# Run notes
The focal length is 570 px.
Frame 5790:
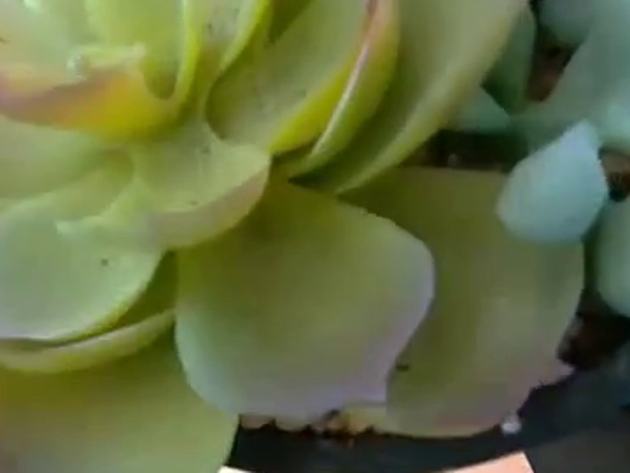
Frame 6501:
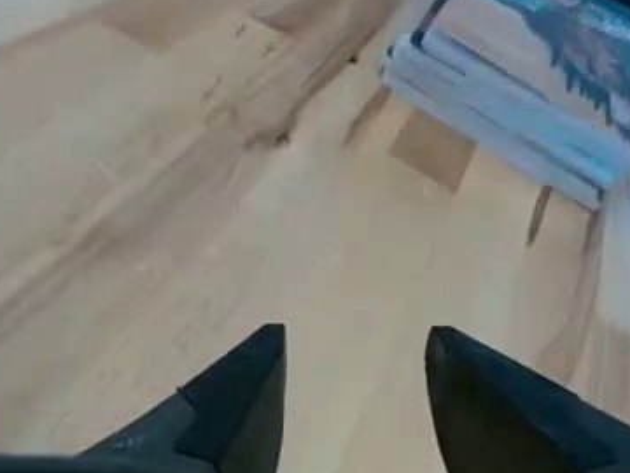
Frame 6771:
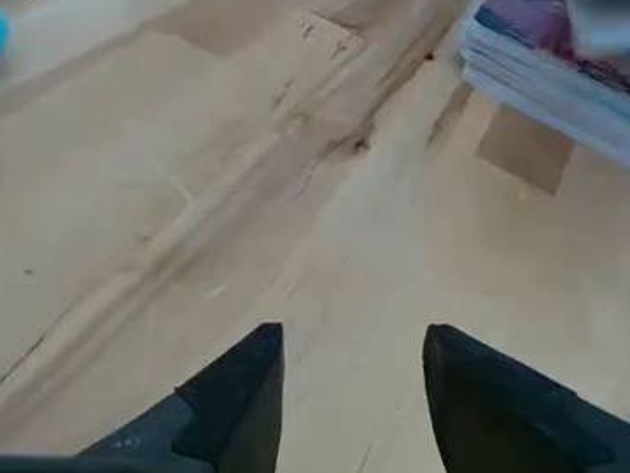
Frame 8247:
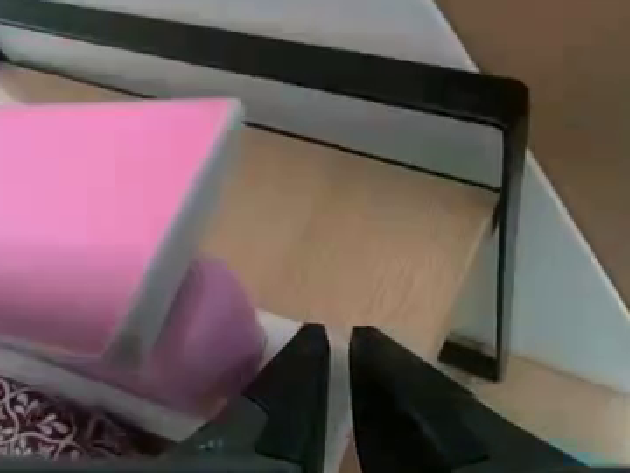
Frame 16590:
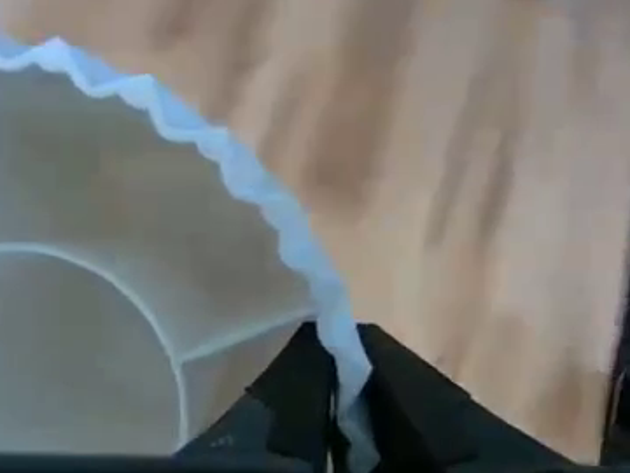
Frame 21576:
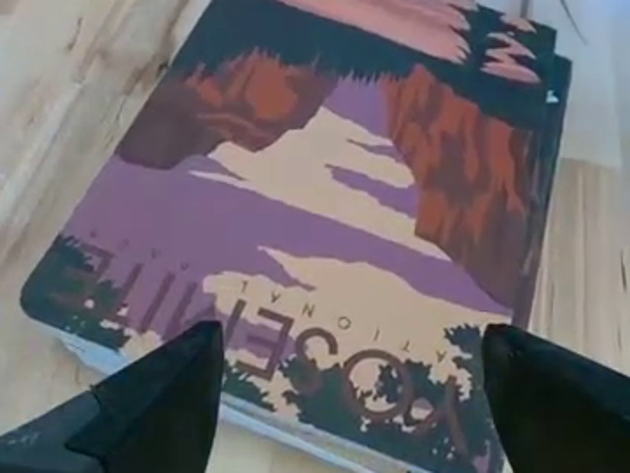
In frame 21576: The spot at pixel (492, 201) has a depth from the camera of 218 mm.
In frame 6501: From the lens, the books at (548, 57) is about 385 mm away.
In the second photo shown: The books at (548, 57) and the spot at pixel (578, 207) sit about 105 mm from each other.
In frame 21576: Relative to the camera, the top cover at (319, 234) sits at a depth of 197 mm.
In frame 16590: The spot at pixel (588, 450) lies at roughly 354 mm from the camera.
